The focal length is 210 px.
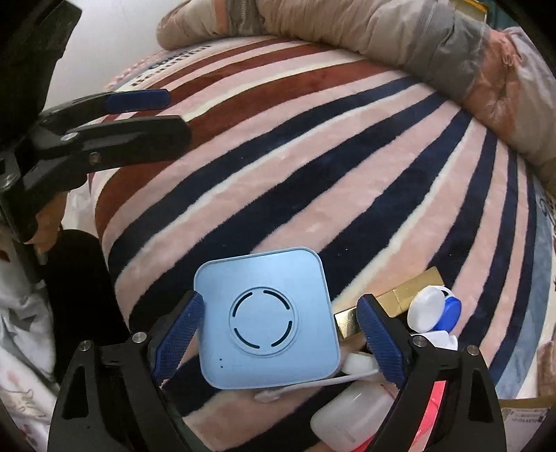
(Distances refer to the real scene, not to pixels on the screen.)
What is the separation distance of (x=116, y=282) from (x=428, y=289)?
0.785ft

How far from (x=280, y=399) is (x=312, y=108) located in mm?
290

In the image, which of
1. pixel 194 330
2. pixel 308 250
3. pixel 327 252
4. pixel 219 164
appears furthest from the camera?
pixel 219 164

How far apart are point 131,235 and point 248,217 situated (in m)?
0.112

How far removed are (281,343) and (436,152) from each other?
0.264 metres

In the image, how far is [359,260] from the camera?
14.3 centimetres

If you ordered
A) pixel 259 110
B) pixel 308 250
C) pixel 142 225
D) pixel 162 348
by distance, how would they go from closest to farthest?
pixel 162 348 → pixel 308 250 → pixel 142 225 → pixel 259 110

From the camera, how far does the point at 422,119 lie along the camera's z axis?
227 millimetres

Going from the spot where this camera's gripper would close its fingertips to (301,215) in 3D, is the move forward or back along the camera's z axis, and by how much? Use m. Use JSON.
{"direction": "forward", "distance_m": 0.032}

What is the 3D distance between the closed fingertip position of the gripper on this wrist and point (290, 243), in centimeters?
4.0

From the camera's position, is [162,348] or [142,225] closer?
[162,348]

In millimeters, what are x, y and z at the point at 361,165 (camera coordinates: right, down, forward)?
(78, -66, 180)

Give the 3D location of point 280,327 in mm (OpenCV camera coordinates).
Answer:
(2, 47, 106)

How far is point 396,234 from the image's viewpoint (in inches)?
5.86

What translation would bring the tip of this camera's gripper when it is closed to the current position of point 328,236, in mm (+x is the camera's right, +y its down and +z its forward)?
(36, -37, 23)

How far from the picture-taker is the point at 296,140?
199 mm

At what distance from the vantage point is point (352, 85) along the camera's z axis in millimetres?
264

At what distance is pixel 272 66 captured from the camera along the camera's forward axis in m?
0.300

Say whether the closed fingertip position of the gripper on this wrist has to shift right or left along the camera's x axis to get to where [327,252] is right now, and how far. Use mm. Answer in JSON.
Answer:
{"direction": "right", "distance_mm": 34}

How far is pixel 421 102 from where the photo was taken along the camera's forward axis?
0.253 meters

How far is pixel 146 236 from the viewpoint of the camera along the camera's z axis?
0.162m

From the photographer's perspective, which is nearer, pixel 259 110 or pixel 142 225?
pixel 142 225

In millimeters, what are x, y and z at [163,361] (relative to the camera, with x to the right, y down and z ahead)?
(-43, 46, 62)

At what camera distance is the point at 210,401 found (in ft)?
0.345

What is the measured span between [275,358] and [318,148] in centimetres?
18.0

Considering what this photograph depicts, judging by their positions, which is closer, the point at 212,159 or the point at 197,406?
the point at 197,406

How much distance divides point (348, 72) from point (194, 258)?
395 mm
